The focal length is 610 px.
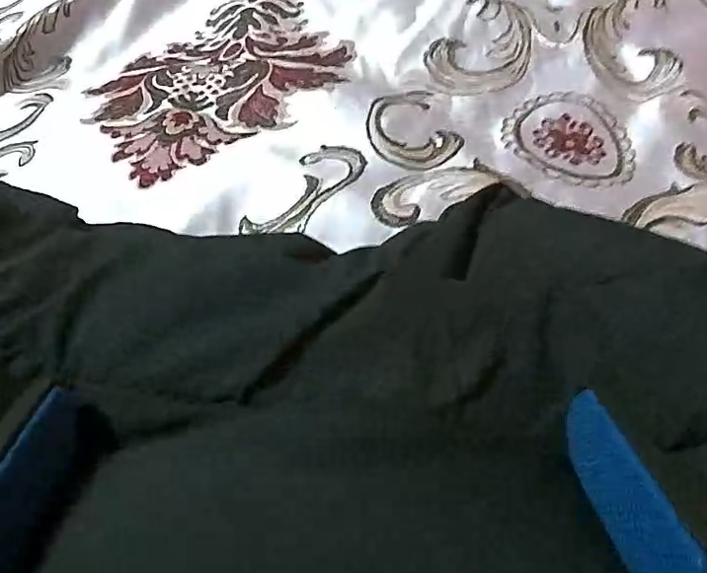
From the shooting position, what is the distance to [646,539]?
0.270 ft

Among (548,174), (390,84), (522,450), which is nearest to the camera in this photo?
(522,450)

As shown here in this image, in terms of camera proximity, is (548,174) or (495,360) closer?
(495,360)

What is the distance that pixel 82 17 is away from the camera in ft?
1.220

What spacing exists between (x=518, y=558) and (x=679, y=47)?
321mm

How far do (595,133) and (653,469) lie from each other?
0.695 feet

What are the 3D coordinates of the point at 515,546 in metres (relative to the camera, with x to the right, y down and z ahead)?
(0.029, 0.046, 0.097)

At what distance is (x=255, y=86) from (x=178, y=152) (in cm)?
5.9

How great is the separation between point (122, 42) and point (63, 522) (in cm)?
35.5

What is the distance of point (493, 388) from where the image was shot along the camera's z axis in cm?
13.1

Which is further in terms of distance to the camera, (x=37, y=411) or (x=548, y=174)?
(x=548, y=174)

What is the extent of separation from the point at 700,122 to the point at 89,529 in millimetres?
299

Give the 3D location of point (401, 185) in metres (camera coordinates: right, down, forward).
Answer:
(0.019, -0.040, 0.243)

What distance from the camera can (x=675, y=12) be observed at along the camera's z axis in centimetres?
32.6

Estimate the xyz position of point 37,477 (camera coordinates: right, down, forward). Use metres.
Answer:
(-0.057, 0.037, 0.097)

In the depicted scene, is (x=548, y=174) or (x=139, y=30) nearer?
(x=548, y=174)

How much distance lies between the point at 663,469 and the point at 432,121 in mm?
215

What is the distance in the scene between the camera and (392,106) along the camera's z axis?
0.929ft

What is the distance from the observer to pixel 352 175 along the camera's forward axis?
0.821 ft

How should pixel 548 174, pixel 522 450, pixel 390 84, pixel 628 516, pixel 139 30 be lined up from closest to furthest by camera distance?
1. pixel 628 516
2. pixel 522 450
3. pixel 548 174
4. pixel 390 84
5. pixel 139 30

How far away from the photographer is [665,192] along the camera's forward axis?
0.754 ft

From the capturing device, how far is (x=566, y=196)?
0.766 ft

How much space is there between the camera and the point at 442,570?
0.093m
